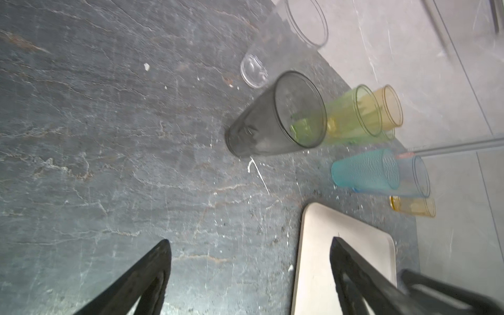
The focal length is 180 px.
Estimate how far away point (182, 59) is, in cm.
27.6
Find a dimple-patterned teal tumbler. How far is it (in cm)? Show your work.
Location: (368, 171)
Endpoints: (365, 152), (365, 188)
Apparent size = 188 - 152 = 36 px
Physical size ≈ 7.1 cm
Distance = focal length × physical size / apparent size = 180 × 7.1 / 36 = 35.5 cm
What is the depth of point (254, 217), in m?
0.293
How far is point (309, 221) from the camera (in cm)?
35.4
